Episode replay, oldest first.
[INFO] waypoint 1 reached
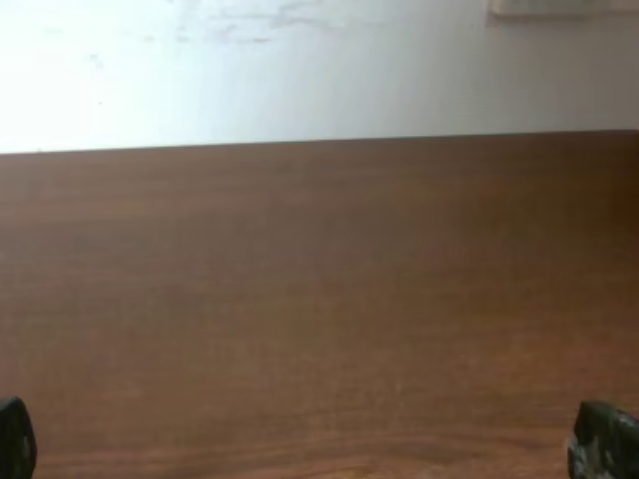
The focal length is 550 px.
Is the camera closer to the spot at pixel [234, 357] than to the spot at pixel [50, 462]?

no

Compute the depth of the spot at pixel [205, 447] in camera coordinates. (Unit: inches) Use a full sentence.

The camera's distance to the spot at pixel [205, 447] comes out to 11.5 in.

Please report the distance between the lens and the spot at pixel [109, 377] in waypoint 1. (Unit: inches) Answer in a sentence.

The distance between the lens and the spot at pixel [109, 377] in waypoint 1 is 12.9 in.

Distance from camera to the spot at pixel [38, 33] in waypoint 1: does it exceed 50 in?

no

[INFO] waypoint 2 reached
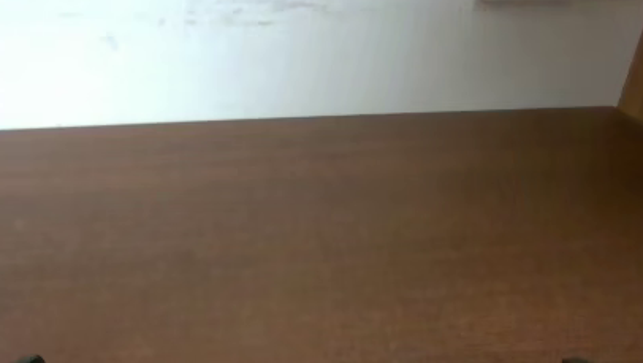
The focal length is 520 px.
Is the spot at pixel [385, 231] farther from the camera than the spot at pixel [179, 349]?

yes

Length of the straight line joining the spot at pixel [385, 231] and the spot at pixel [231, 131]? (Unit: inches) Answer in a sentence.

Measured in 3D, the distance from the spot at pixel [385, 231] to the spot at pixel [231, 131] is 9.7 in.

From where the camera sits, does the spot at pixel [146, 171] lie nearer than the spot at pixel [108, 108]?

yes

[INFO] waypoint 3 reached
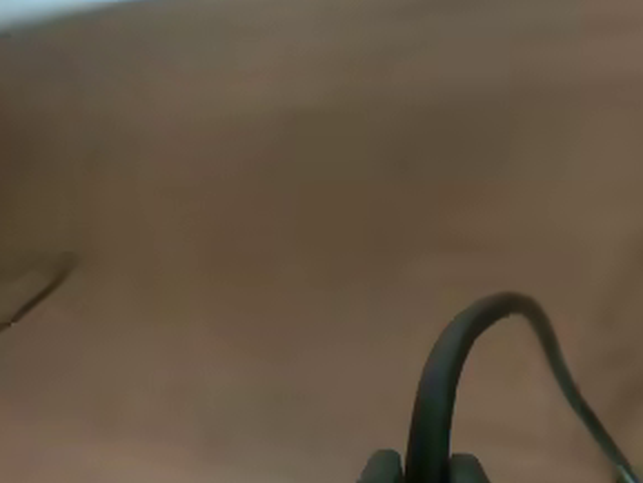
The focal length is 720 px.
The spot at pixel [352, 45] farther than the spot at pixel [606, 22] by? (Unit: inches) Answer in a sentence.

Along the optical axis, the spot at pixel [352, 45] lies beyond the spot at pixel [606, 22] by 4.9 in.

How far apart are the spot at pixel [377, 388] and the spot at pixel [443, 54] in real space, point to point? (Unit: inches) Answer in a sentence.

The vector from the spot at pixel [377, 388] to the spot at pixel [443, 54] has a length of 9.5 in.

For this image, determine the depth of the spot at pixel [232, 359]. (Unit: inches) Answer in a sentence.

The camera depth at the spot at pixel [232, 359] is 21.2 in.

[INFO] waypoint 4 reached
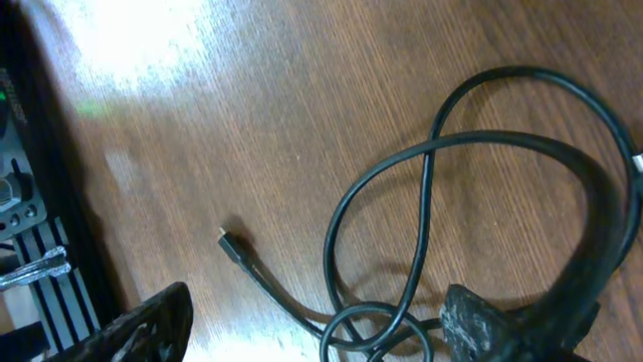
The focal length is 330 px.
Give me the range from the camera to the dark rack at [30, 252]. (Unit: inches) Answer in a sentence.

In this image, the depth of the dark rack at [30, 252] is roughly 10.3 in.

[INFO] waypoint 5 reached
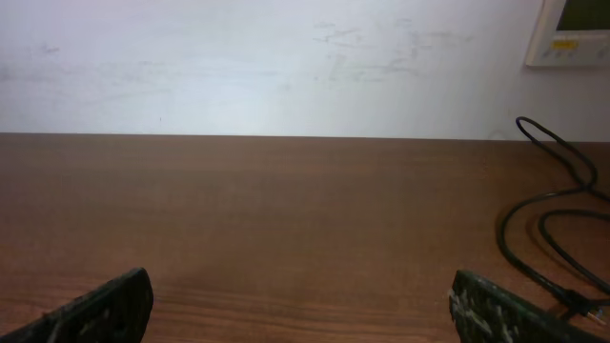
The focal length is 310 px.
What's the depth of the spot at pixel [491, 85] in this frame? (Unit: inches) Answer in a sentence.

In camera coordinates, the spot at pixel [491, 85] has a depth of 21.8 in.

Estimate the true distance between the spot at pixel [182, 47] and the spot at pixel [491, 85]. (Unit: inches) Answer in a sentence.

Between the spot at pixel [182, 47] and the spot at pixel [491, 85], the distance is 22.3 in.

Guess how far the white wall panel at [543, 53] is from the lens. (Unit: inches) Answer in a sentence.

The camera is separated from the white wall panel at [543, 53] by 20.2 in.

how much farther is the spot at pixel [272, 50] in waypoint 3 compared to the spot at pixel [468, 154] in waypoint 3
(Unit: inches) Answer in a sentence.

The depth gap between the spot at pixel [468, 154] in waypoint 3 and the farther spot at pixel [272, 50] in waypoint 3 is 5.8 in.

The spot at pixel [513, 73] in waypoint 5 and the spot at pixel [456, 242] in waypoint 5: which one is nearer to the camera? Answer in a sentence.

When the spot at pixel [513, 73] in waypoint 5 and the spot at pixel [456, 242] in waypoint 5 are compared by distance to the camera, the closer is the spot at pixel [456, 242] in waypoint 5.

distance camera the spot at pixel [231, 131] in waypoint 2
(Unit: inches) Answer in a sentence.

The estimated depth of the spot at pixel [231, 131] in waypoint 2 from the camera is 23.8 in.

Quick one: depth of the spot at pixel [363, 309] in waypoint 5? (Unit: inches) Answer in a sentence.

The distance from the camera to the spot at pixel [363, 309] in waypoint 5 is 11.1 in.

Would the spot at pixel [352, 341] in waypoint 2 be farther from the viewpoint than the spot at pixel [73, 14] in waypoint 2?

no

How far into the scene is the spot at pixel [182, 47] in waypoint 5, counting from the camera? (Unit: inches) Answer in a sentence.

The z-distance from the camera to the spot at pixel [182, 47] in waypoint 5 is 22.2 in.

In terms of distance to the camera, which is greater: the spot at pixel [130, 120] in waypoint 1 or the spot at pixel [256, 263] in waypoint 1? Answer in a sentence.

Checking the spot at pixel [130, 120] in waypoint 1 against the spot at pixel [256, 263] in waypoint 1, the farther from the camera turns out to be the spot at pixel [130, 120] in waypoint 1.

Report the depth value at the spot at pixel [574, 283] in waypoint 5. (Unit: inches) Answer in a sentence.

Looking through the camera, the spot at pixel [574, 283] in waypoint 5 is about 12.0 in away.

